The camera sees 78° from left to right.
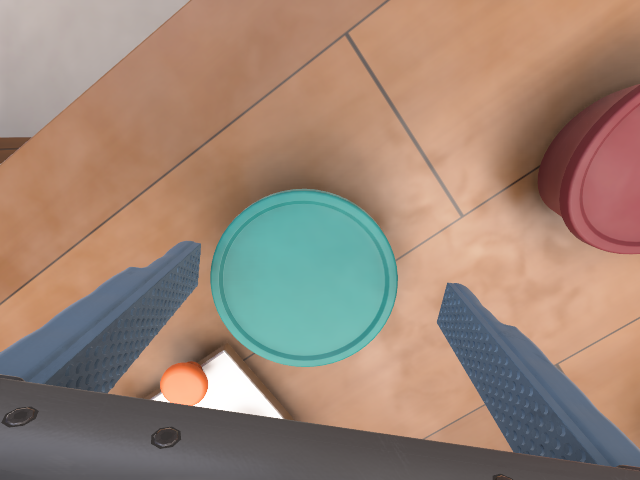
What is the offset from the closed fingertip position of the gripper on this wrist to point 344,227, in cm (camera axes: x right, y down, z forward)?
(1.2, -3.0, 0.3)

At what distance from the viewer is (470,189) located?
0.862 feet

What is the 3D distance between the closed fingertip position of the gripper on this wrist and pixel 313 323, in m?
0.031

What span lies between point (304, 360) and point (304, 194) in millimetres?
98

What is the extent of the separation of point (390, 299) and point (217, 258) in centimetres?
9.8

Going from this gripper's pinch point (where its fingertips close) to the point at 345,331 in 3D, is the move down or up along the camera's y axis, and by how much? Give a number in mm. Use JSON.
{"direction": "down", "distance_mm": 30}

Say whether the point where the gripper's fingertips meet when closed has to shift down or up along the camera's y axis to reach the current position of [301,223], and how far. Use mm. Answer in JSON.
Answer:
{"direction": "up", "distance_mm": 32}

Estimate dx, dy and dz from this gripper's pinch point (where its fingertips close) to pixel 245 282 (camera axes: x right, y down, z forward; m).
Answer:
(-0.043, 0.001, 0.012)

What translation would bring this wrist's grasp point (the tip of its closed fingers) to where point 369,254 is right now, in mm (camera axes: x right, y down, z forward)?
(26, -15, 7)

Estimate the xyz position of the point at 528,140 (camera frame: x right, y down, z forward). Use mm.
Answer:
(135, -65, 254)

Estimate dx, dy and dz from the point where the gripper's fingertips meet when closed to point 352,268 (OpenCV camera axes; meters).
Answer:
(0.017, -0.007, 0.009)

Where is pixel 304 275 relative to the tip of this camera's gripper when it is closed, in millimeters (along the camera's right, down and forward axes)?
(-10, -3, 10)

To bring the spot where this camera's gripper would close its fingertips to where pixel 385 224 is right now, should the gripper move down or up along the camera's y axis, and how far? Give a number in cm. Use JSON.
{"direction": "up", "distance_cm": 3.4}

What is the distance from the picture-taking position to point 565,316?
0.286m

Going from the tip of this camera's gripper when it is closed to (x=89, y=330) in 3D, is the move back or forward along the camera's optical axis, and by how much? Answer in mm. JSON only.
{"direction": "back", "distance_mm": 96}

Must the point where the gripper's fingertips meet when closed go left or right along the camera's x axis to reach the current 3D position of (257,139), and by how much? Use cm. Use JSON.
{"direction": "left", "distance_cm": 4.2}

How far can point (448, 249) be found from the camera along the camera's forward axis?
0.274 m

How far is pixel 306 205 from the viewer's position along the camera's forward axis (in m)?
0.207

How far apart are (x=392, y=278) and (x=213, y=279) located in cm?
9.9

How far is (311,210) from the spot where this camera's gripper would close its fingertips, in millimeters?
39
